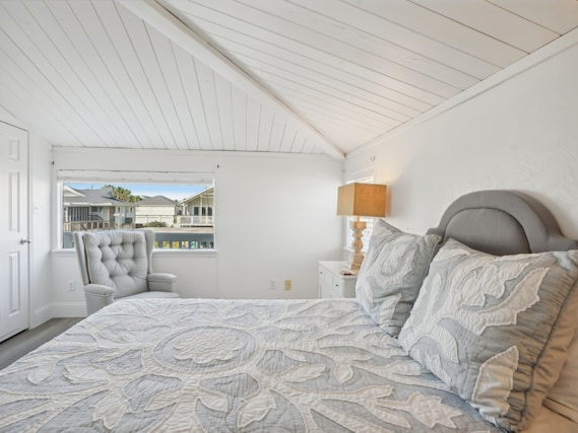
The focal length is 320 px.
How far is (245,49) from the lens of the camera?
79.8 inches

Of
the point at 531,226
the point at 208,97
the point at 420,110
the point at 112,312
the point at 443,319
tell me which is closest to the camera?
the point at 443,319

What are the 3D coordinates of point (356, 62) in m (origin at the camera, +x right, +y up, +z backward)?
(0.38, 0.88, -1.83)

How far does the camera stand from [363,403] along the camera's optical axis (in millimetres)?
952

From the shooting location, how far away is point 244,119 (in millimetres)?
3135

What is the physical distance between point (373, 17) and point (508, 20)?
0.52 m

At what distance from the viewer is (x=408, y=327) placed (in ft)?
4.25

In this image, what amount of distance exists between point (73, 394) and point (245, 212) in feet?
10.0

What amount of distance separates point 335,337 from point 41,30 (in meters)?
2.61

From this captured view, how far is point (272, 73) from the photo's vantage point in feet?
7.45

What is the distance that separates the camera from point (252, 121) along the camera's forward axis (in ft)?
10.4

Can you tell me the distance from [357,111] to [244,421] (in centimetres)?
227

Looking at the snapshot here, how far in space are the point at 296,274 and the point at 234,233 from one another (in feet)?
3.07

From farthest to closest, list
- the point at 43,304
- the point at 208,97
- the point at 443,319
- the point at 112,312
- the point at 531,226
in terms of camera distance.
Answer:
1. the point at 43,304
2. the point at 208,97
3. the point at 112,312
4. the point at 531,226
5. the point at 443,319

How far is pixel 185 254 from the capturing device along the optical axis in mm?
3824

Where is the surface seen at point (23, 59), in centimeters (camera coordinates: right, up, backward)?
(-197, 117, -226)

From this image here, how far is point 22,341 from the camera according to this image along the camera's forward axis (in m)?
2.94

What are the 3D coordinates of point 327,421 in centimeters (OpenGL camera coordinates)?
(10, -56, -87)

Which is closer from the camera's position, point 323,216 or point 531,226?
point 531,226

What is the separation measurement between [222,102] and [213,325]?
80.6 inches

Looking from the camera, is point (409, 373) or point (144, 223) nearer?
point (409, 373)

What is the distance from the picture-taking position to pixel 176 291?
352cm
